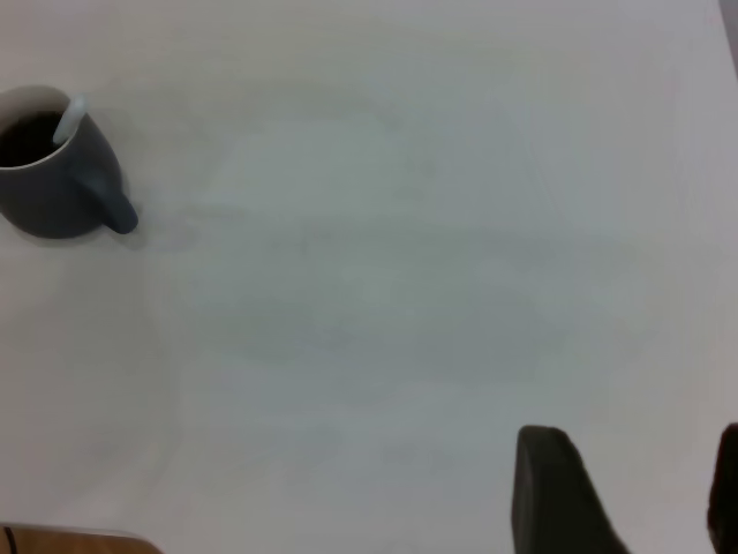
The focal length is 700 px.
Prompt: the point at <24, 496> vs the point at <629, 192>, which is further away
A. the point at <24, 496>
B. the point at <629, 192>
Response: B. the point at <629, 192>

Prompt: Depth of the point at <513, 346> from the viewer?
A. 9.6 in
B. 83.5 in
C. 19.7 in
D. 40.6 in
Response: C. 19.7 in

Prompt: Guess how far the point at <513, 223> is from the lens.
A. 37.2 in
B. 21.7 in
Response: B. 21.7 in

Prompt: At what distance from the camera does the point at <53, 187> appear?
A. 19.0 in
B. 41.1 in
Response: A. 19.0 in

Prompt: Range to the point at <578, 189>?
A. 22.3 in
B. 11.5 in
C. 43.5 in
D. 5.9 in
Response: A. 22.3 in

